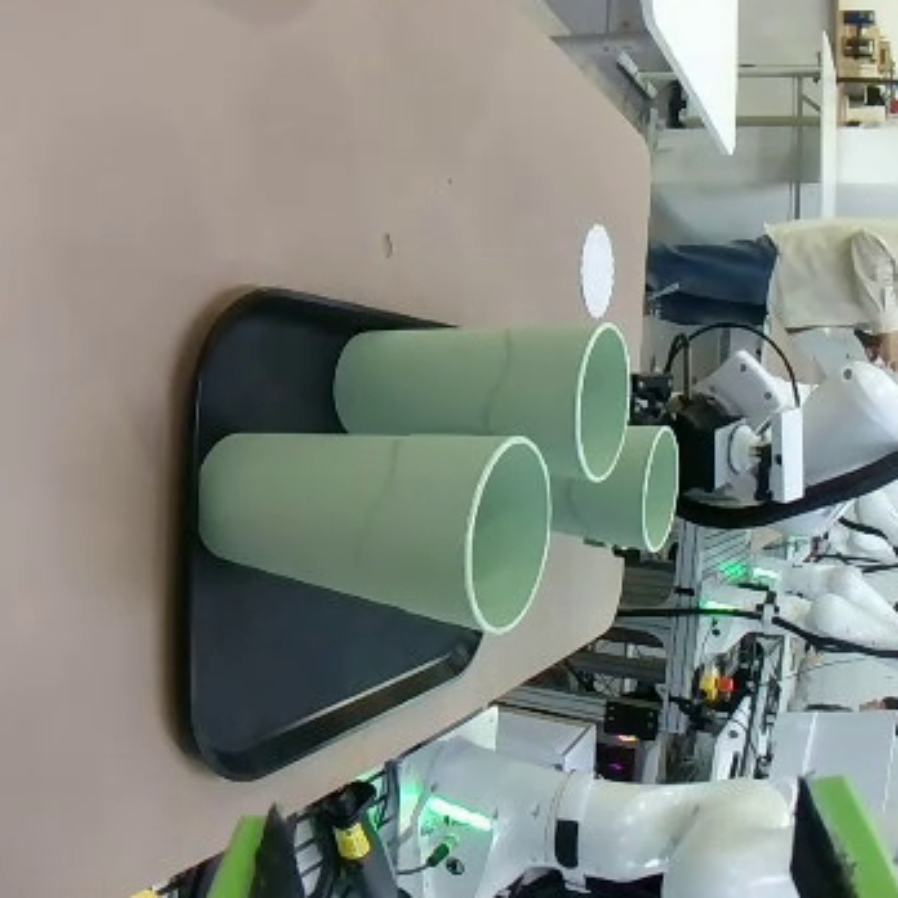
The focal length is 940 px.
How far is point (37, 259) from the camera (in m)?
0.33
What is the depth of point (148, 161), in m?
0.38
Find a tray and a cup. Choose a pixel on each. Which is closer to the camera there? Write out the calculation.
Tray: pixel (287, 664), depth: about 52.3 cm
Cup: pixel (419, 522), depth: about 37.4 cm
Depths: 37.4 < 52.3
Answer: cup
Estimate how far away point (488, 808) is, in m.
0.97
